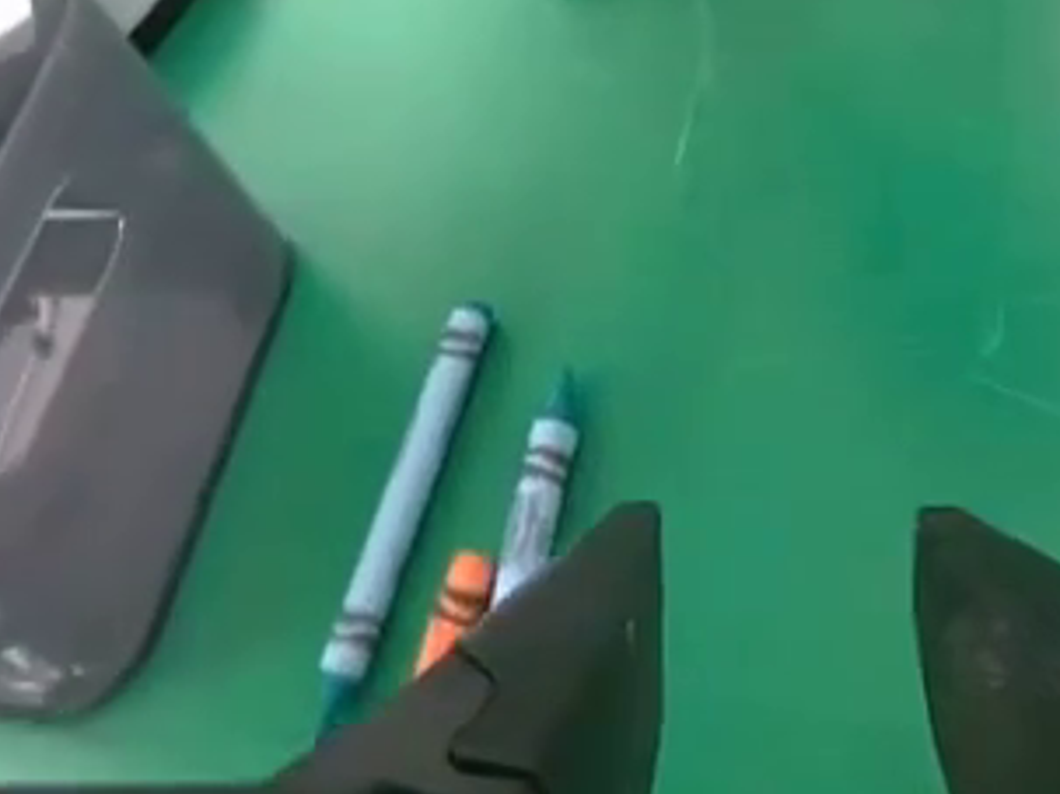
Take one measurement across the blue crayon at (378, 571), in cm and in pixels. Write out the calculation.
Real span ≈ 8.8 cm
Edges: (322, 724), (478, 305)
Span in pixels = √((478 - 322)² + (724 - 305)²) = 447 px
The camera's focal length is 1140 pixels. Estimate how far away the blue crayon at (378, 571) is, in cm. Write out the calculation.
Depth = focal length × real span / span in pixels = 1140 × 8.8 / 447 = 22.4 cm
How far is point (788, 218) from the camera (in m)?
0.236
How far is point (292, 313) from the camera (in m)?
0.265
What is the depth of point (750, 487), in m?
0.211
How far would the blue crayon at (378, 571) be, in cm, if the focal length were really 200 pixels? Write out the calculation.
Depth = focal length × real span / span in pixels = 200 × 8.8 / 447 = 3.9 cm
